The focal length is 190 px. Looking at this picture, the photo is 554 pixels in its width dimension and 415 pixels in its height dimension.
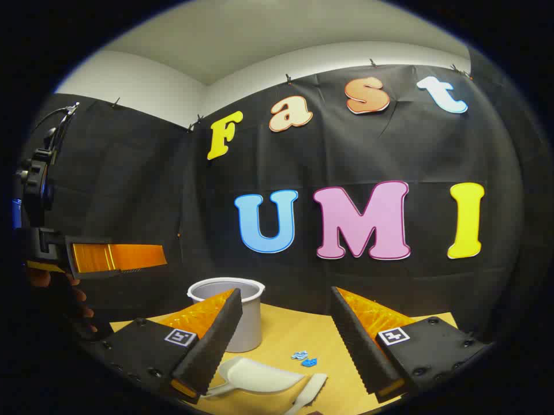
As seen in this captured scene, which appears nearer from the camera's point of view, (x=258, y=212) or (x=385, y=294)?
(x=385, y=294)

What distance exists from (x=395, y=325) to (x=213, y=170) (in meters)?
0.992

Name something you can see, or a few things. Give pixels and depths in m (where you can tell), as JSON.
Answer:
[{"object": "yellow desktop", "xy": [285, 334], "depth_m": 0.503}, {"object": "small white broom", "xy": [310, 392]}, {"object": "white dustpan", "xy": [262, 376]}, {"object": "white garbage bin", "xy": [249, 323], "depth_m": 0.409}]

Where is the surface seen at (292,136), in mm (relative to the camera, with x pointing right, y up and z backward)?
(60, 323, -693)

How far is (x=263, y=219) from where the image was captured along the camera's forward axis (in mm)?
751

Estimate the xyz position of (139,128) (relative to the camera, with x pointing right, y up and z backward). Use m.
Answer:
(-0.790, 0.521, -0.740)

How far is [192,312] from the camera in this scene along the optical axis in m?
0.092

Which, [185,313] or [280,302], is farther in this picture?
[280,302]

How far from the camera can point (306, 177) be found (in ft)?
2.159

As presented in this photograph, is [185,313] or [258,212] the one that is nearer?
[185,313]

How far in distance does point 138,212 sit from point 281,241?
747mm

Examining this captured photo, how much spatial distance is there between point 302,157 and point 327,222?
0.941ft

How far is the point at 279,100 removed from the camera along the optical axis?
2.405 feet

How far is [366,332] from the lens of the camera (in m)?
0.067

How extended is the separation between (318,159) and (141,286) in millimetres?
1084

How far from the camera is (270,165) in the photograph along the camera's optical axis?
0.741m

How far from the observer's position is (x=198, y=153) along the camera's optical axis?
3.271 feet

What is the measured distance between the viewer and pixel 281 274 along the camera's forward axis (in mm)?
710
